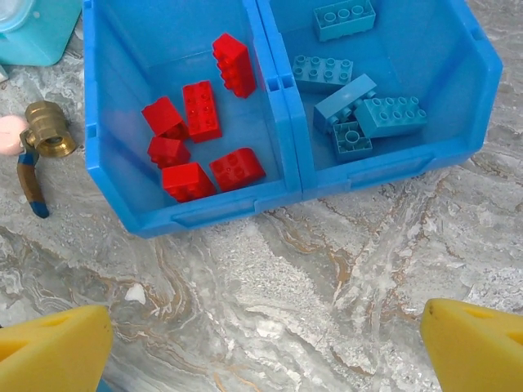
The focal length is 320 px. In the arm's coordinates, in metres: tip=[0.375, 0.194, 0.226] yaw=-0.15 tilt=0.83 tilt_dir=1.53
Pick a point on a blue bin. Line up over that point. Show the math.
Blue bin: at (427, 51)
Going straight down, the gripper lands at: (292, 320)
Offset right in the picture ≈ 0.133 m
Offset up in the picture ≈ 0.222 m
Picture right, in the arm's axes = (cos(yaw), sin(yaw)) = (cos(-0.15), sin(-0.15)) = (0.989, -0.149)
Picture up, in the arm's axes = (-sin(yaw), cos(yaw)) = (0.149, 0.989)
Move = offset right × picture right + offset up × picture up = 0.133 × (0.989, -0.149) + 0.222 × (0.149, 0.989) = (0.165, 0.200) m
Target = tip + move = (0.375, 0.194) + (0.165, 0.200) = (0.540, 0.394) m
Length of the move = √(0.165² + 0.200²) = 0.259 m
Already lined up (within 0.02 m)? 0.259 ≥ 0.02, so no
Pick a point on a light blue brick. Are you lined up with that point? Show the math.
Light blue brick: at (333, 110)
Going straight down, the gripper lands at: (292, 320)
Offset right in the picture ≈ 0.049 m
Offset up in the picture ≈ 0.190 m
Picture right, in the arm's axes = (cos(yaw), sin(yaw)) = (cos(-0.15), sin(-0.15)) = (0.989, -0.149)
Picture up, in the arm's axes = (-sin(yaw), cos(yaw)) = (0.149, 0.989)
Move = offset right × picture right + offset up × picture up = 0.049 × (0.989, -0.149) + 0.190 × (0.149, 0.989) = (0.077, 0.181) m
Target = tip + move = (0.375, 0.194) + (0.077, 0.181) = (0.452, 0.375) m
Length of the move = √(0.077² + 0.181²) = 0.197 m
Lined up (within 0.02 m)? 0.197 ≥ 0.02, so no
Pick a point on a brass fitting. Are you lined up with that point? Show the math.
Brass fitting: at (50, 138)
Going straight down, the gripper lands at: (292, 320)
Offset right in the picture ≈ -0.264 m
Offset up in the picture ≈ 0.196 m
Picture right, in the arm's axes = (cos(yaw), sin(yaw)) = (cos(-0.15), sin(-0.15)) = (0.989, -0.149)
Picture up, in the arm's axes = (-sin(yaw), cos(yaw)) = (0.149, 0.989)
Move = offset right × picture right + offset up × picture up = -0.264 × (0.989, -0.149) + 0.196 × (0.149, 0.989) = (-0.232, 0.233) m
Target = tip + move = (0.375, 0.194) + (-0.232, 0.233) = (0.143, 0.427) m
Length of the move = √((-0.232)² + 0.233²) = 0.329 m
Lined up (within 0.02 m)? 0.329 ≥ 0.02, so no
